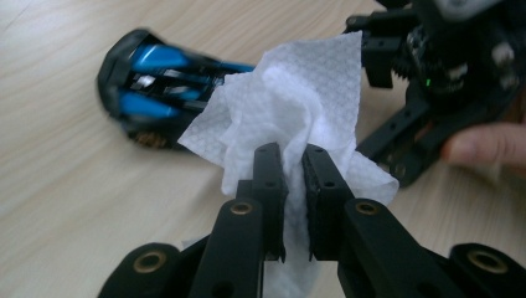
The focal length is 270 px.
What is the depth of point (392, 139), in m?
0.146
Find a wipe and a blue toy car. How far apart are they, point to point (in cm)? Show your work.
Wipe: pixel (287, 103), depth ≈ 10.0 cm
Blue toy car: pixel (158, 78), depth ≈ 15.9 cm
Gap in the image plane ≈ 7.5 cm
Depth gap = 15.9 − 10.0 = 5.9 cm
Distance = √(gap in the image plane² + depth gap²) = √(7.5² + 5.9²) = 9.5 cm
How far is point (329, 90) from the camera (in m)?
0.108
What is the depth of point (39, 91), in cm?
16.5
